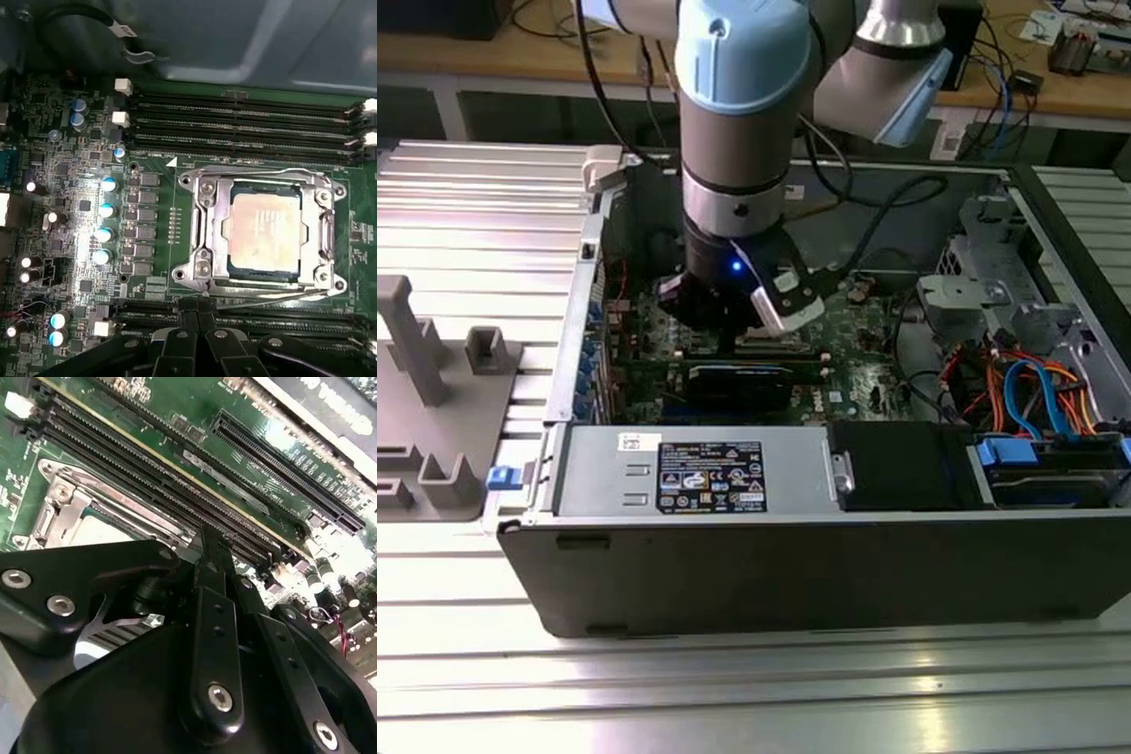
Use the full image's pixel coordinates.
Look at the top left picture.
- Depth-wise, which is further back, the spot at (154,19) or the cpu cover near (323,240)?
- The farther one is the cpu cover near (323,240).
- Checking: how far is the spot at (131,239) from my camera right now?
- It's roughly 18.0 cm from the lens.
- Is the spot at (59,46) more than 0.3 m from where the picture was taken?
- No.
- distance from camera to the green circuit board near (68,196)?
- I'd say 18.2 cm.
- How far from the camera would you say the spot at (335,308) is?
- Looks like 18.3 cm.
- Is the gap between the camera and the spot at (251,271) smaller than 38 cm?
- Yes.
